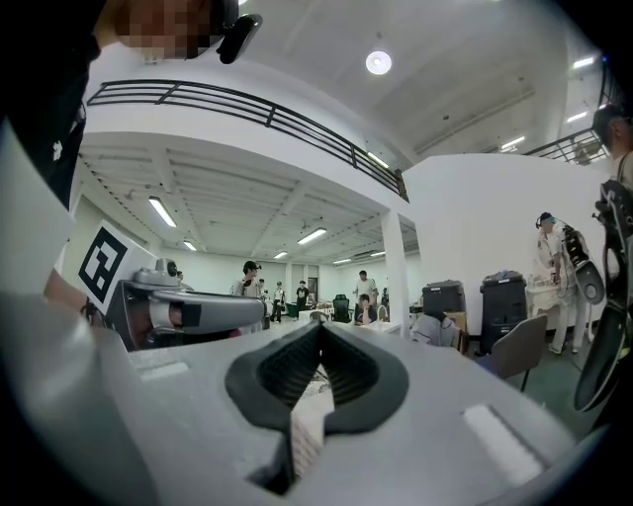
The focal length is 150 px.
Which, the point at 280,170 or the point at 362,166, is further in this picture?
the point at 362,166

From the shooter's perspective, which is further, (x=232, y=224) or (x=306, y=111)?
(x=232, y=224)

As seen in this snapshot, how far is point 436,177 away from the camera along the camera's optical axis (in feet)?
7.739

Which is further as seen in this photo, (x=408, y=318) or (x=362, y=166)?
(x=362, y=166)

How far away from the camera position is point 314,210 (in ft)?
9.528

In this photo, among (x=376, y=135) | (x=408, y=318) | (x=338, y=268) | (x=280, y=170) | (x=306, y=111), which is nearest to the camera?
(x=280, y=170)

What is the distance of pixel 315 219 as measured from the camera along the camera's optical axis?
10.737 ft

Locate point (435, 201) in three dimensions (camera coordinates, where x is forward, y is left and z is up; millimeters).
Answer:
(2378, -2304, 904)

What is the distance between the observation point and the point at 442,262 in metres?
2.170

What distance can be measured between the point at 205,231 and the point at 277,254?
8.546 feet

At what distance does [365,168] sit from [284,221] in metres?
2.097

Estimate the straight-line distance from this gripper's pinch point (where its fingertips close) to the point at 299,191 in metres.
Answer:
2.072

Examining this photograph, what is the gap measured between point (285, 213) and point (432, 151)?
20.441ft

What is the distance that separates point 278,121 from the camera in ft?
5.440

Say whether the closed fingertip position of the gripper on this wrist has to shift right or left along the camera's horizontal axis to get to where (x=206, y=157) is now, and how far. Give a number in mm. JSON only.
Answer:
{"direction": "left", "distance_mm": 1360}

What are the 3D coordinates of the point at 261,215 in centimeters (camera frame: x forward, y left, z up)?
(296.0, 117.3, 66.0)

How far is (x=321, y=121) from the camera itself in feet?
8.619

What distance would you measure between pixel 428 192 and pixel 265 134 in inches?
120.69

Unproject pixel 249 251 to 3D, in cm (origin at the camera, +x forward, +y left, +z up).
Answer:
(551.8, 266.6, -16.4)

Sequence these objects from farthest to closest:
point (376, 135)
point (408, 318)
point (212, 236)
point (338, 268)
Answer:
point (338, 268)
point (212, 236)
point (376, 135)
point (408, 318)

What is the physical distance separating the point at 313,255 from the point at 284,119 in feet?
15.045

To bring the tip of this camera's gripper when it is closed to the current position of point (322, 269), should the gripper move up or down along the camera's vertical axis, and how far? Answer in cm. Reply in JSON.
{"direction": "down", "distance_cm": 84.0}

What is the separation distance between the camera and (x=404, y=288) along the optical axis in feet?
6.636

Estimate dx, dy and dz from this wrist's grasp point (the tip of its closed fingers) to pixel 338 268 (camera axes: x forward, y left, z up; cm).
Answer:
(614.8, -91.3, -84.6)

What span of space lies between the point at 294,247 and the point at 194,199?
11.684 feet

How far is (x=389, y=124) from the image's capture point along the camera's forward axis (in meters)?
3.805

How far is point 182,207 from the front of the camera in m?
2.293
